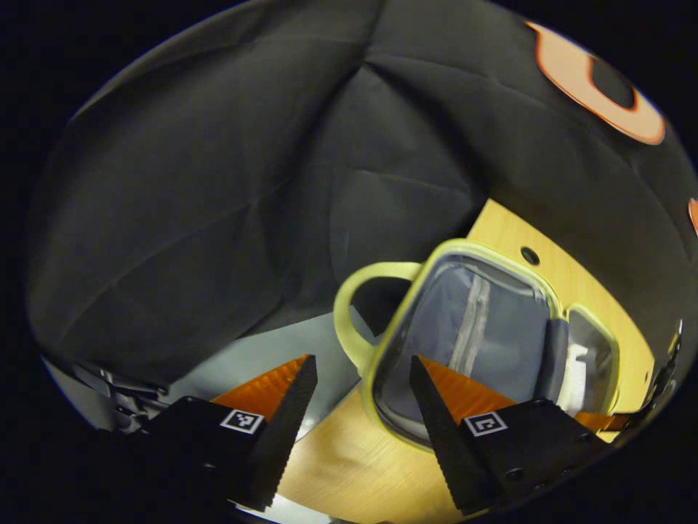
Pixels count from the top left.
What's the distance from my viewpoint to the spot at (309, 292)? approx. 90.5 cm
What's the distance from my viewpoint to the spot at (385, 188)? approx. 56.6 cm
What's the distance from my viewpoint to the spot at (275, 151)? approx. 41.5 cm
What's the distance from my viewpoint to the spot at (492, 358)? approx. 24.7 cm
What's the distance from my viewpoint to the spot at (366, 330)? approx. 104.1 cm
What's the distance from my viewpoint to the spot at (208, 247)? approx. 47.4 cm
